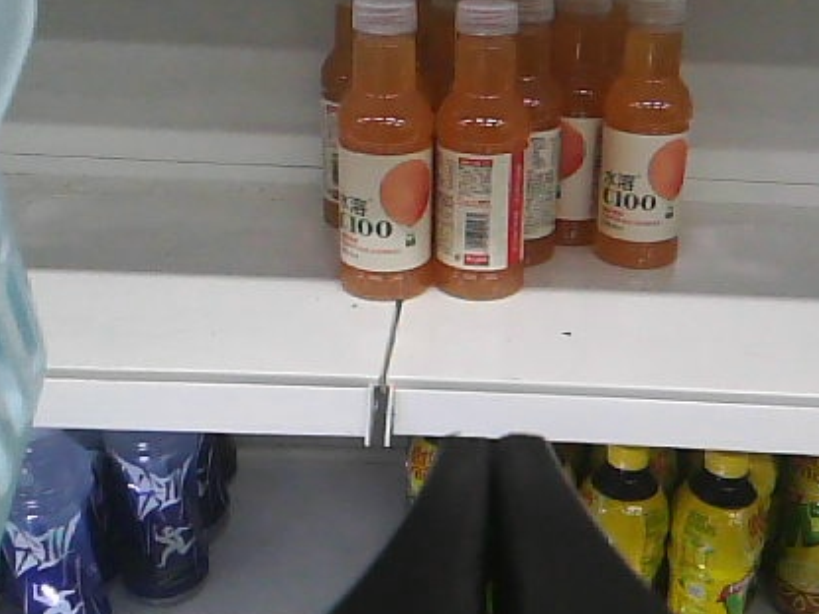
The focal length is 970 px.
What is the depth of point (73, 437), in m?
0.716
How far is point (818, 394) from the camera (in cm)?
57.6
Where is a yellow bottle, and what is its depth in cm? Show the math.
Location: (713, 552)
Edges: (670, 557), (756, 557)
Size in the image = 756 − 670 = 86 px
True size ≈ 6.0 cm
Distance from the camera = focal length × true size ÷ size in the image = 970 × 6.0 ÷ 86 = 67.7 cm
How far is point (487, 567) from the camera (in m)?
0.091
